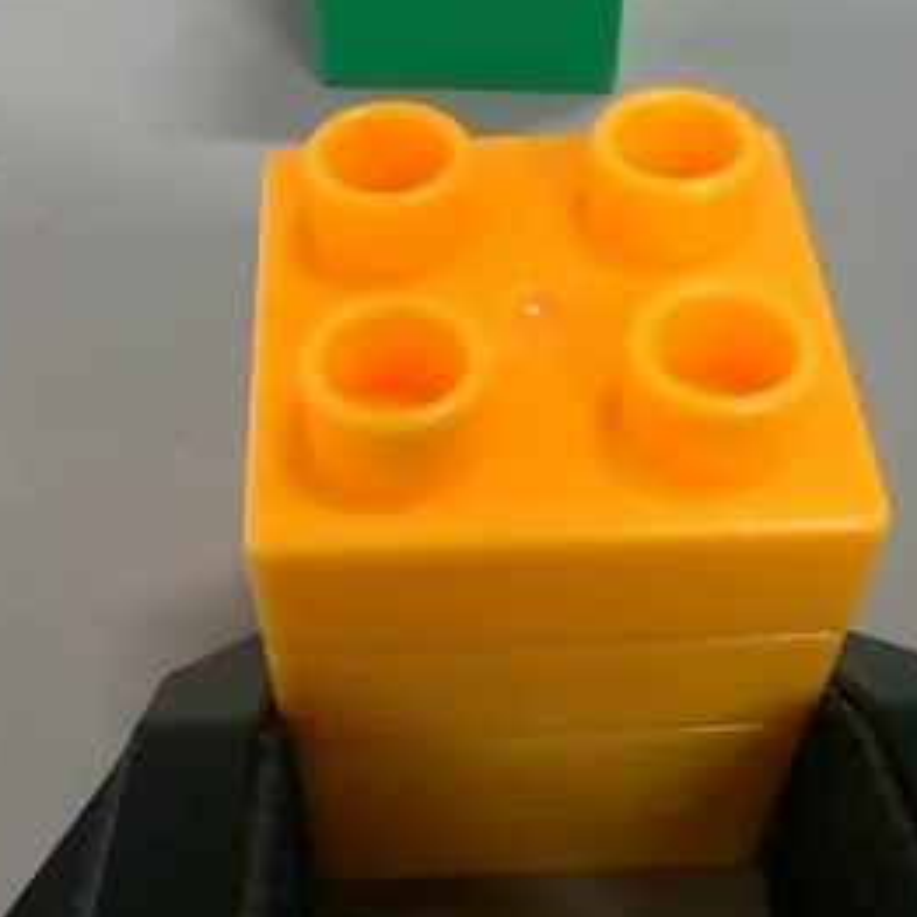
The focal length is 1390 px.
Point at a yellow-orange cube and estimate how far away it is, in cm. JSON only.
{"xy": [558, 460], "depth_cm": 7.5}
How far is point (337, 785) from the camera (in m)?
0.09
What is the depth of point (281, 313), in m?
0.08
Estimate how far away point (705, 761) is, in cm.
8.9
